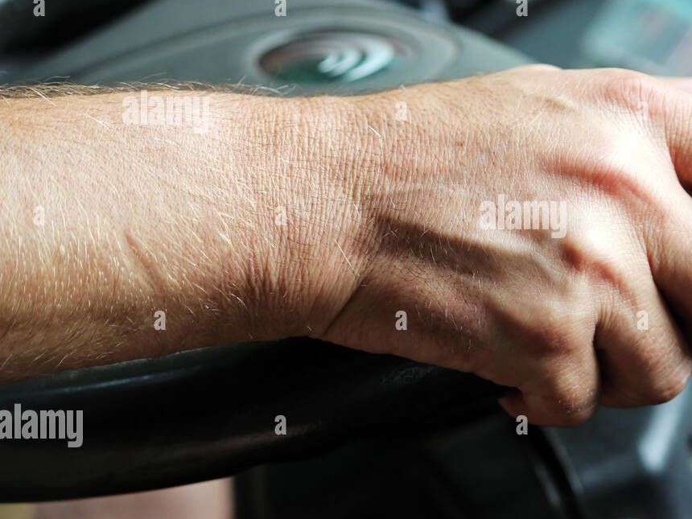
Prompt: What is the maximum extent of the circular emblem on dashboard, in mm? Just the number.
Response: 50

